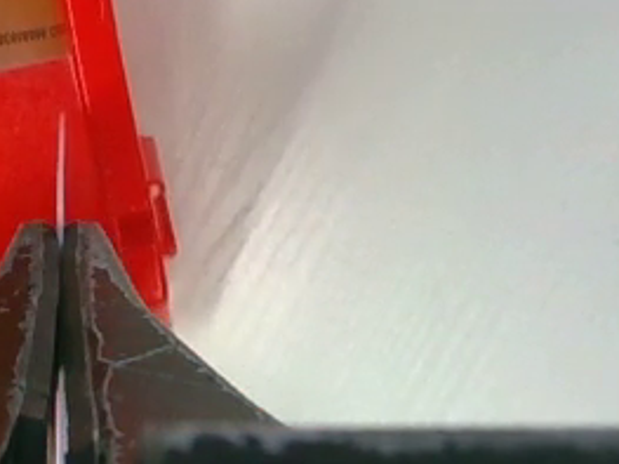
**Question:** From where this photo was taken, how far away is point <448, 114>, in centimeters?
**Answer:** About 30.0 cm.

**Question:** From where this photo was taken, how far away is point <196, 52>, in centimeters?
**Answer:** About 28.2 cm.

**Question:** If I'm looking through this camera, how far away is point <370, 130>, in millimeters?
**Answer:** Around 297 mm.

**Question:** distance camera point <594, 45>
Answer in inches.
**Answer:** Depth: 11.9 in.

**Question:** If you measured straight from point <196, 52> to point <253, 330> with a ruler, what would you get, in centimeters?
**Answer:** Best guess: 8.4 cm.

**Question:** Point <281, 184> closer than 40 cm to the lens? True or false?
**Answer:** true

